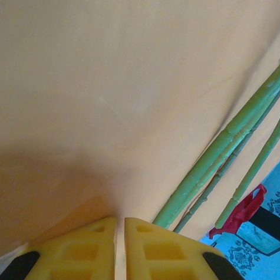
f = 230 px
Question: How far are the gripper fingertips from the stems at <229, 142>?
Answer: Something like 0.07m.

